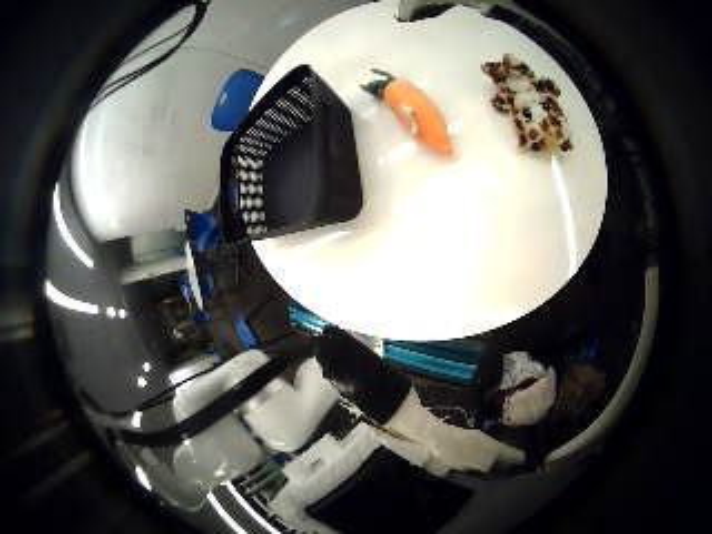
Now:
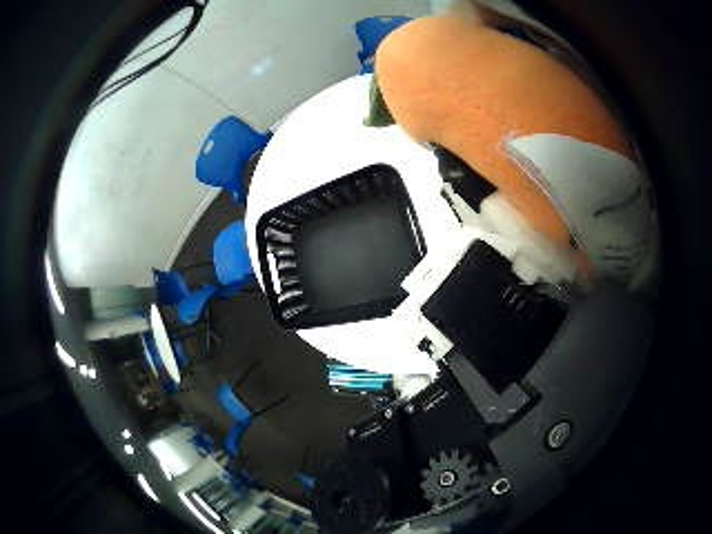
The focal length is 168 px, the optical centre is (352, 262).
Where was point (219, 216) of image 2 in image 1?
hidden
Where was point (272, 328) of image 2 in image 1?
hidden
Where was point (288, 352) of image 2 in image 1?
hidden
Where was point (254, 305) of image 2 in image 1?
hidden
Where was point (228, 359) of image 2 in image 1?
[252, 291]
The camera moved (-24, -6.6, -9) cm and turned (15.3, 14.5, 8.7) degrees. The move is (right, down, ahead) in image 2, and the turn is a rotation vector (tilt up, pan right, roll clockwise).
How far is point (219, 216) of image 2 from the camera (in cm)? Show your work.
In image 1: hidden, so can't triangulate
Depth by eye ≈ 189.0 cm
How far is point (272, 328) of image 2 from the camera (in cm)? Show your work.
In image 1: hidden, so can't triangulate
Depth by eye ≈ 158.0 cm
